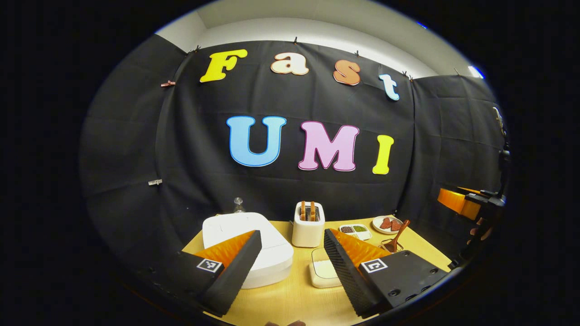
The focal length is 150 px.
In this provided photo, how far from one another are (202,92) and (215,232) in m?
0.864

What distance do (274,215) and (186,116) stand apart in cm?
87.1

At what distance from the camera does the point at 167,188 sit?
663 millimetres

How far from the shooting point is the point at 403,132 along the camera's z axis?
0.761 meters

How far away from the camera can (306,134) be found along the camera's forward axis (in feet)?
2.535

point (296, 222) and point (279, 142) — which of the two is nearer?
point (296, 222)

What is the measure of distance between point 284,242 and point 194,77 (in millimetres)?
1132

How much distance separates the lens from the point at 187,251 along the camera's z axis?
38.9 cm

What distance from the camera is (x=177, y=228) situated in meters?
0.670

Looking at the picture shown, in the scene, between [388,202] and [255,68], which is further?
[388,202]

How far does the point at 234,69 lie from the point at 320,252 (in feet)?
3.927

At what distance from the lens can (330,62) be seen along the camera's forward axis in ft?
2.267

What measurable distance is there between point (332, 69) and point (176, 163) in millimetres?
1191

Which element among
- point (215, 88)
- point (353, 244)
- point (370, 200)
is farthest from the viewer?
point (370, 200)

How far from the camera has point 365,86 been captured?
28.89 inches

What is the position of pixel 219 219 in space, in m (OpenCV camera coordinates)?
(-0.259, 0.217, 0.446)

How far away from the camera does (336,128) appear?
76.9cm

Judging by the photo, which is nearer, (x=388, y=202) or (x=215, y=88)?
(x=215, y=88)

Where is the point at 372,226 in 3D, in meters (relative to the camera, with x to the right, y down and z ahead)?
(0.477, 0.396, 0.685)

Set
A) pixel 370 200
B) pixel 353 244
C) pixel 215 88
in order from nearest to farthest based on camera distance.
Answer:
1. pixel 353 244
2. pixel 215 88
3. pixel 370 200

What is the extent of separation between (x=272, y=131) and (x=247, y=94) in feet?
0.949

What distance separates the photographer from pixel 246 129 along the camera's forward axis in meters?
0.748

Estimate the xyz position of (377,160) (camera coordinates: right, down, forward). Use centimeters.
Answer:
(54.4, -4.3, 79.1)
